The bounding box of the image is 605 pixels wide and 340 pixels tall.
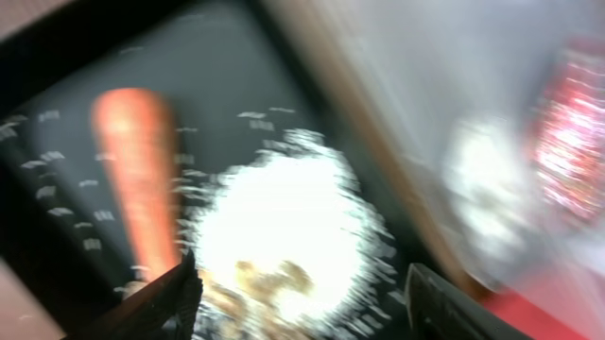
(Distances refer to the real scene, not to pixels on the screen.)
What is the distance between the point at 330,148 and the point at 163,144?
0.104 meters

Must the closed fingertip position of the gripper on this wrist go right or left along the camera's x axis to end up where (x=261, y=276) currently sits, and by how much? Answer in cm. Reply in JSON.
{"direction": "left", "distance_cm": 2.7}

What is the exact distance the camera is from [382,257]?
0.711 ft

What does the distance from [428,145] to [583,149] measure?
4.60 inches

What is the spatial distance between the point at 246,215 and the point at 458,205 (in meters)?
0.145

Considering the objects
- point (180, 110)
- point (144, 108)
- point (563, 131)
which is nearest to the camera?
point (144, 108)

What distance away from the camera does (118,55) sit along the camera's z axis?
0.185 m

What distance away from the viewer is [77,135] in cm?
18.4

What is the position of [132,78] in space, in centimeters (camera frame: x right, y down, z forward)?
(-10.5, -5.7, 18.7)

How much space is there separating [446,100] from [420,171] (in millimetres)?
54

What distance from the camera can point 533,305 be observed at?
0.239m

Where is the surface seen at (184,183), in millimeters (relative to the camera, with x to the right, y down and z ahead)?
(-75, 8, 194)

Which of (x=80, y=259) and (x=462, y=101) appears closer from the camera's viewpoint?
(x=80, y=259)

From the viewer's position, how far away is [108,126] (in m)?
0.169

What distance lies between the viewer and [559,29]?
8.87 inches

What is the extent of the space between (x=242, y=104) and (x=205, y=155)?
0.040 m

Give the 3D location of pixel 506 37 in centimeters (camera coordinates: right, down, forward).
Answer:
(14.9, -9.8, 22.3)

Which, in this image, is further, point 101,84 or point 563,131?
point 563,131

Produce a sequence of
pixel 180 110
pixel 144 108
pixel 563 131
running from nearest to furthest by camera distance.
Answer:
pixel 144 108
pixel 180 110
pixel 563 131

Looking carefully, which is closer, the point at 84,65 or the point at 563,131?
the point at 84,65

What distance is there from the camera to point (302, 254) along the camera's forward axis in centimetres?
20.6

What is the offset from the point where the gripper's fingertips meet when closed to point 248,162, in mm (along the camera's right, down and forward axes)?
(-35, -39, 104)

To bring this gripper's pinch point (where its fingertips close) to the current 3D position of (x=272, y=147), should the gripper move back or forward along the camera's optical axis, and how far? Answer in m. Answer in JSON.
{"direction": "forward", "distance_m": 0.106}

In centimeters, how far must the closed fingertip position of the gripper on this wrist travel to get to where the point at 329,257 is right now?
11.9

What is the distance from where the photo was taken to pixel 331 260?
210 millimetres

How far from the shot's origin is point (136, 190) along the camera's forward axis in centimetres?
17.8

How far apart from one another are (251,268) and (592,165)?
0.850 ft
